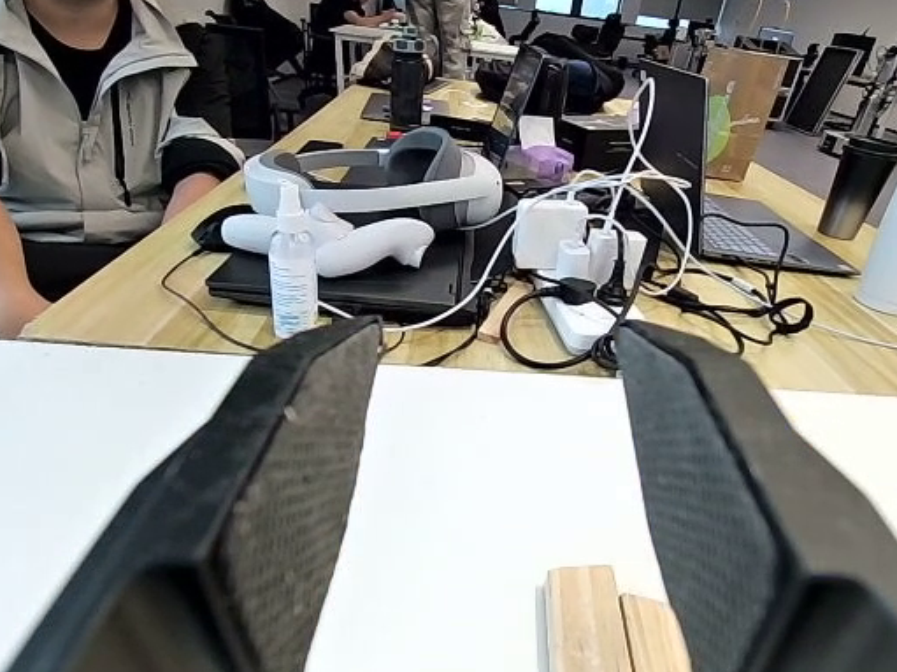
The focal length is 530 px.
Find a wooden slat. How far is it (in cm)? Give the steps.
Location: (587, 646)
Endpoints: (548, 649), (627, 645)
Size in the image = √((627 − 548)² + (649 − 645)²) = 79 px
True size ≈ 3.7 cm
Depth = focal length × true size / size in the image = 530 × 3.7 / 79 = 24.8 cm
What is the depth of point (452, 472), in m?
0.356
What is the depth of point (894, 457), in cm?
42.9
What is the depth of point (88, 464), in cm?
32.5
